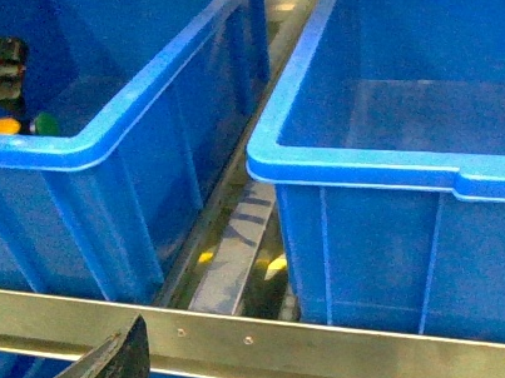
Prompt: If the photo were rotated a quarter turn counterclockwise, would the empty box near [473, 182] end up nearer the bottom or top?
Response: top

Prompt: If someone blew on the empty box near [473, 182] from the side facing away from the middle of the photo, which way would it drift in the image, left or right?
Response: left

